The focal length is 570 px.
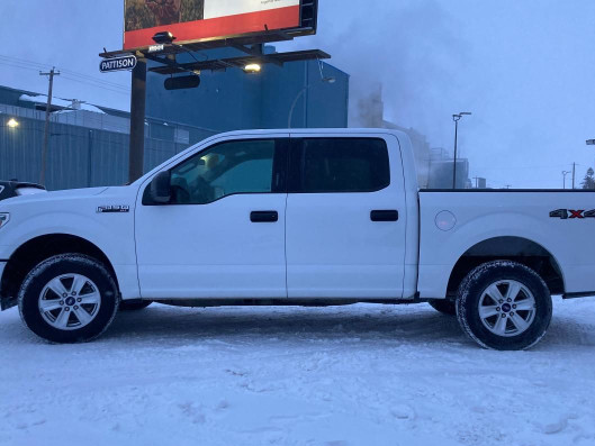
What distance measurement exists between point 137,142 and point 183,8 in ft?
15.2

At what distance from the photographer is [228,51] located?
1952 inches

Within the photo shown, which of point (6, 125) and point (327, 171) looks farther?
point (6, 125)

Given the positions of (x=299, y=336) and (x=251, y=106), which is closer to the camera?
(x=299, y=336)

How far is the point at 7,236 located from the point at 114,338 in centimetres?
131

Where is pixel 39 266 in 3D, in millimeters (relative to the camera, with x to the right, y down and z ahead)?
(-2230, 379, 5048)

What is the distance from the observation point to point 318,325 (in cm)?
600

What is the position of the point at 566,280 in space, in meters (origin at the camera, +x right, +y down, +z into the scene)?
(2.33, 0.50, 4.91)

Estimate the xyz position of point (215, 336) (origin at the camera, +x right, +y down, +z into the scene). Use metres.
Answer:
(-0.77, 1.07, 5.44)

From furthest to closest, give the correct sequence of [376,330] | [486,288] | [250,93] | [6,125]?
[250,93], [6,125], [376,330], [486,288]

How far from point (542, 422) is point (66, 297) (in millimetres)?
3865

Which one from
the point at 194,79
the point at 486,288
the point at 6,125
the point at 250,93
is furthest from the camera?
the point at 250,93

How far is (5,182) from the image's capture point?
38.3ft

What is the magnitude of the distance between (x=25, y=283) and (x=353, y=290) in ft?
9.26

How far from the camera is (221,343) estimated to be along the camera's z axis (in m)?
5.10

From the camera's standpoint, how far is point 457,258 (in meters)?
4.90

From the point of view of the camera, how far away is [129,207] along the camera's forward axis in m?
5.07

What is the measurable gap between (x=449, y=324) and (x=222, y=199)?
9.25 feet

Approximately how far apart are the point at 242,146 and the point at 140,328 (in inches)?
86.6

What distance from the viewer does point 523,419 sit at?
11.1 feet

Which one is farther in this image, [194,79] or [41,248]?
[194,79]

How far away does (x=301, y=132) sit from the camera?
5.18 m

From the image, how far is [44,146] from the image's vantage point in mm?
37392
